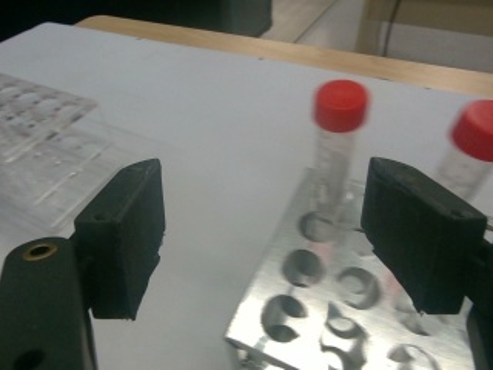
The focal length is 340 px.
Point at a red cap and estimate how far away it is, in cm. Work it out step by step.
Pixel: (341, 96)
Endpoints: (316, 106), (365, 106)
Span in the image = 365 - 316 = 49 px
Actual span ~ 1.8 cm
Distance = focal length * actual span / span in the image = 340 * 1.8 / 49 = 12.5 cm
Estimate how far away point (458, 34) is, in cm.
199.3
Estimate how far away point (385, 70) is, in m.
0.442
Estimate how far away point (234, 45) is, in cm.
51.8
